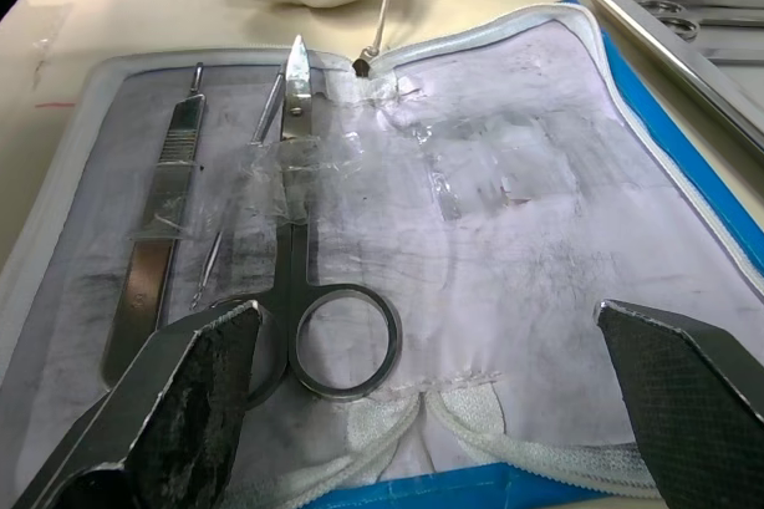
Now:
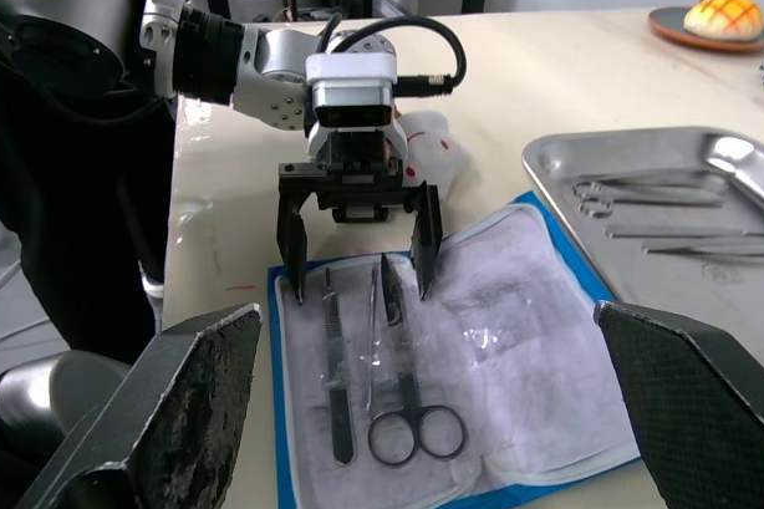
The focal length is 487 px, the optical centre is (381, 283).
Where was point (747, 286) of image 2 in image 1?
out of view
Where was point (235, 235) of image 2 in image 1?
[83, 30]
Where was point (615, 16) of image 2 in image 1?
out of view
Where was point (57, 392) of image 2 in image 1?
out of view
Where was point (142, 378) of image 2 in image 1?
on the gripper
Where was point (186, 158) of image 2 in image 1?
out of view
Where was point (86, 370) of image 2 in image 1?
out of view
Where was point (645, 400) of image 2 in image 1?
on the gripper
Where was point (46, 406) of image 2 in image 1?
out of view
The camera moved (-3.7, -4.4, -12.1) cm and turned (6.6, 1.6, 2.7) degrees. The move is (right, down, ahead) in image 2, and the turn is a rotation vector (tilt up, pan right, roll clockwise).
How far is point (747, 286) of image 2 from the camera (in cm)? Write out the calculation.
In image 1: out of view, so can't triangulate
Depth by eye ≈ 30.2 cm
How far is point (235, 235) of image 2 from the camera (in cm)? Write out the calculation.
In image 1: (83, 30)
Lens distortion: small
Corrected for the turn = (83, 30) rotated by (-6.6, -1.6, -2.7) degrees = (69, 108)
Parallax in x = 69 − 235 = -166 px
Pixels from centre = 69 − 381 = -312 px
Depth = (focal length × move right − pixels from centre × move ahead) / parallax = (487 × (-3.7) − (-312) × (-12.1)) / (-166) = (-1801.9 − 3775.2) / (-166) = -5577.1 / (-166) = 33.6 cm
